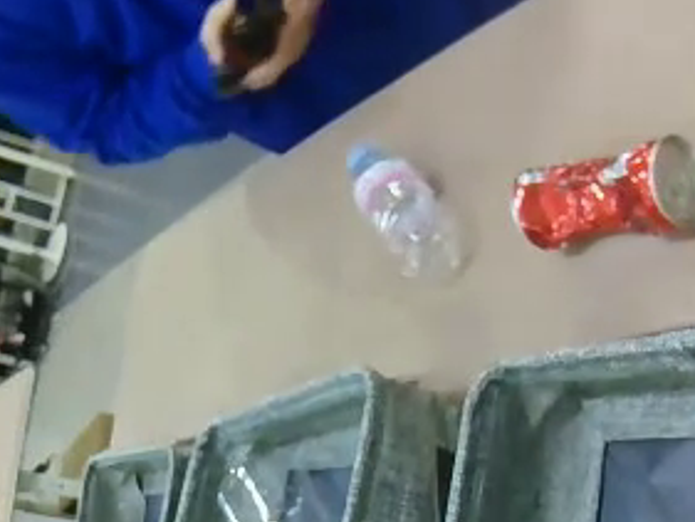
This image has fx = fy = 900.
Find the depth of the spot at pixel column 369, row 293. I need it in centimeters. 77.5
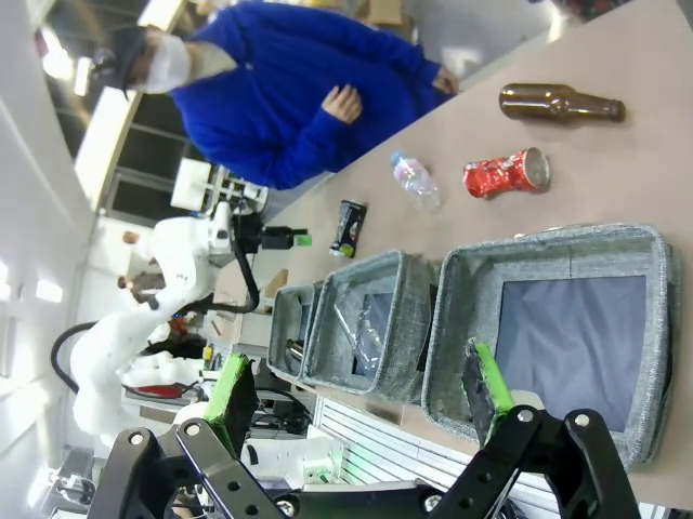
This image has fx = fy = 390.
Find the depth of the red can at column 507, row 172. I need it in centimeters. 47.5
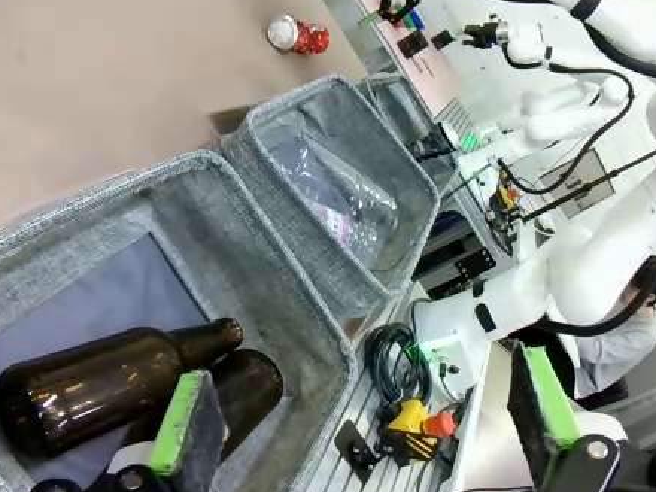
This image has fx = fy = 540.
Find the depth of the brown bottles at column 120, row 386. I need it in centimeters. 28.7
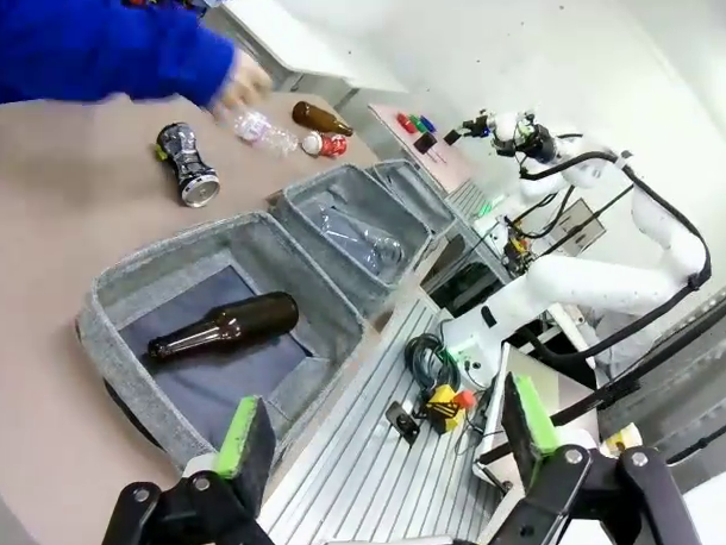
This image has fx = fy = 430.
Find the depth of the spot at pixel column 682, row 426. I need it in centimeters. 259.0
